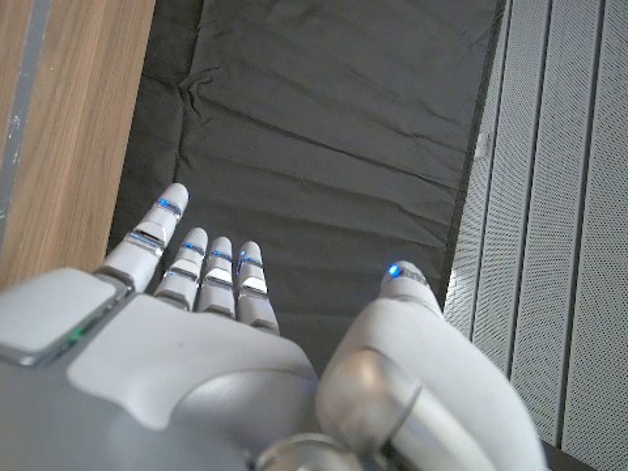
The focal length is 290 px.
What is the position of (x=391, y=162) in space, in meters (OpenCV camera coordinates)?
(0.196, -0.174, 0.796)

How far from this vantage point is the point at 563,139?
139.0cm

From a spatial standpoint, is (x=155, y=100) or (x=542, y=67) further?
(x=542, y=67)

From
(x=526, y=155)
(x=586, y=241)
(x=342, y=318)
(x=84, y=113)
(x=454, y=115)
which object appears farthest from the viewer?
(x=526, y=155)

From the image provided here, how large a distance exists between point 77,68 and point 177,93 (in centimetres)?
32.0

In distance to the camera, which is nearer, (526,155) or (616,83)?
(616,83)

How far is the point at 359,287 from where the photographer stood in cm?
76.6

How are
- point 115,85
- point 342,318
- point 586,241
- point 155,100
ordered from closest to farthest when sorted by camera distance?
point 115,85 < point 155,100 < point 342,318 < point 586,241

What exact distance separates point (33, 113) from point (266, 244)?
0.473 meters

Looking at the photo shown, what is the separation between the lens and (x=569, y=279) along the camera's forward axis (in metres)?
1.286

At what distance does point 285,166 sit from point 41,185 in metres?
0.484

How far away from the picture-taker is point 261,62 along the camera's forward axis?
633mm

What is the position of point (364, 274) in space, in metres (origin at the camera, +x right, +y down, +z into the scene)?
(0.125, 0.093, 0.772)

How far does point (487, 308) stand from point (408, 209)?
39.57 inches

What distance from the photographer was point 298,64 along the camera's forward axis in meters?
0.675

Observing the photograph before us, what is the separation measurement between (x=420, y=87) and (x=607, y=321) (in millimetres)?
1037

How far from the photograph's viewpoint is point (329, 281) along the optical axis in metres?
0.725

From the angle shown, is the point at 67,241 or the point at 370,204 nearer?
the point at 67,241

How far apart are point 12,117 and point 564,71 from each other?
1866 millimetres

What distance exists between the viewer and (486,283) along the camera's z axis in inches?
61.97

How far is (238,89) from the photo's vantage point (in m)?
0.609

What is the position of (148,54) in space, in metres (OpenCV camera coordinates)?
(-0.316, -0.319, 0.520)

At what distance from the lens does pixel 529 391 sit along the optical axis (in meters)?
1.325
